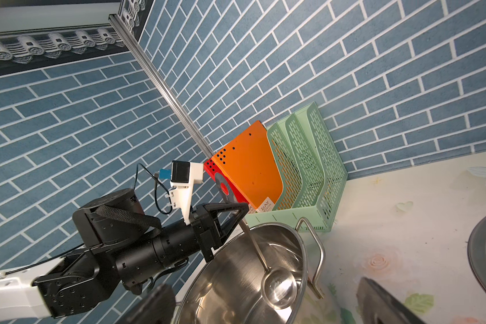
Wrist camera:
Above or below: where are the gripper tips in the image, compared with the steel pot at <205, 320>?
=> Above.
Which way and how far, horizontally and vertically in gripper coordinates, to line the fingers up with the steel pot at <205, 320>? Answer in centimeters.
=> Left 11.2cm, down 31.9cm.
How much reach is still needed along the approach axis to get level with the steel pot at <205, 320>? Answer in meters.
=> 0.162m.
